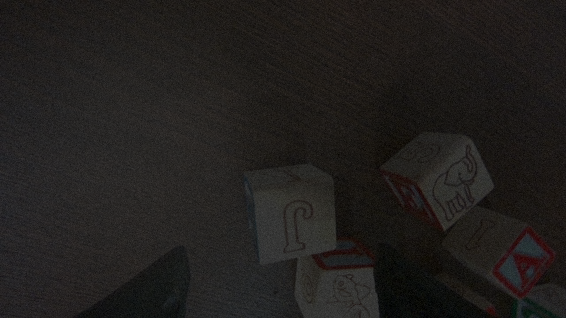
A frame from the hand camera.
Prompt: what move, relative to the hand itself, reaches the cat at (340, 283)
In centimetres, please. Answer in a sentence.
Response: Getting the fingertips onto the cat at (340, 283) requires moving 2.6 cm to the right, 3.2 cm down and 1.8 cm forward.

